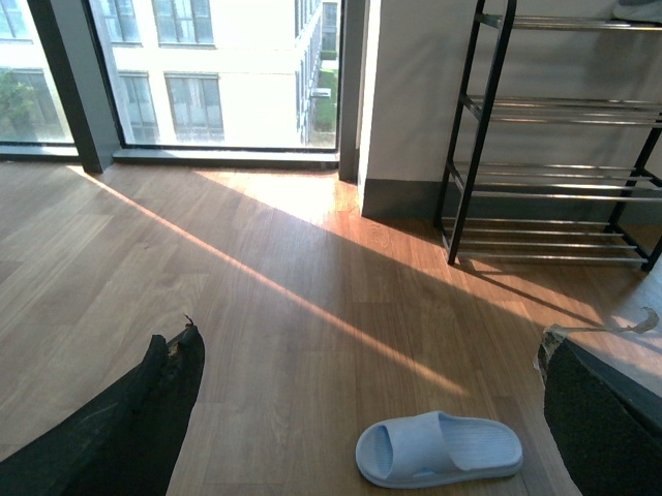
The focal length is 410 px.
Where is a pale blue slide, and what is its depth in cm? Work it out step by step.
Pixel: (435, 448)
Opposite edges: (356, 459), (518, 437)
Apparent size = sqrt((518 - 356)**2 + (459 - 437)**2) = 163 px
Actual size ~ 23.7 cm
Distance = focal length * actual size / apparent size = 410 * 23.7 / 163 = 59.6 cm
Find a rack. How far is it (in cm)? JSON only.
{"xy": [619, 186], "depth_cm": 109.1}
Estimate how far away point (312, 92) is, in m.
1.496
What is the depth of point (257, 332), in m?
0.790
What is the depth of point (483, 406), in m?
0.661
